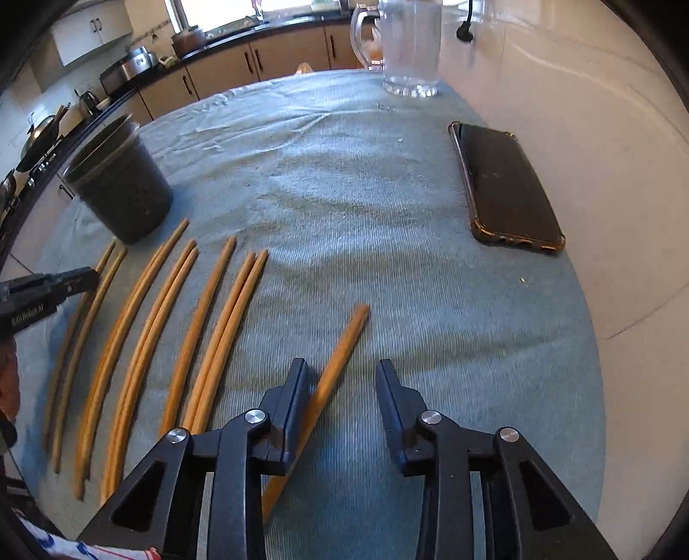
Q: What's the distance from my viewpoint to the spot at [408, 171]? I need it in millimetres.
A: 192
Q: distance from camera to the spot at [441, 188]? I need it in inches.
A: 7.1
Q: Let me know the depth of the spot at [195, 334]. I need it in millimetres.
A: 141
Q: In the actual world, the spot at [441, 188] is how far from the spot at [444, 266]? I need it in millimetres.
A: 74
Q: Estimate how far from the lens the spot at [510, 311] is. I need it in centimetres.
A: 13.3
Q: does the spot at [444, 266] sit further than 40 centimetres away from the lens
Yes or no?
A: no
